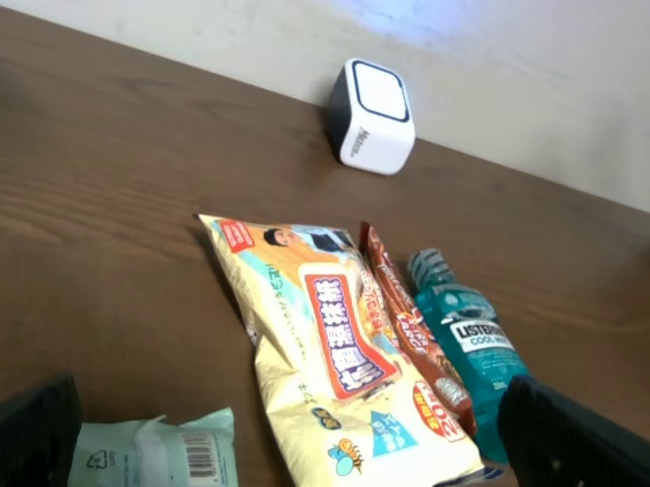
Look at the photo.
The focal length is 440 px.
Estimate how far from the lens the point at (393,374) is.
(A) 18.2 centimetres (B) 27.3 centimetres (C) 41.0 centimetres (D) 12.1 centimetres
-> B
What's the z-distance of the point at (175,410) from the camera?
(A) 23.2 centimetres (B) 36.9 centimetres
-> A
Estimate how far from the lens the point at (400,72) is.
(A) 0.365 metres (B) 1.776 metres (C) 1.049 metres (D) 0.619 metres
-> D
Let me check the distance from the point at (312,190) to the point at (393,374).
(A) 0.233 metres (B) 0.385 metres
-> A
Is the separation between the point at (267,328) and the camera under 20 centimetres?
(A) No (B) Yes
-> A
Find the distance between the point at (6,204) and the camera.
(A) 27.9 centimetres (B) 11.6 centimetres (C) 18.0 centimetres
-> A
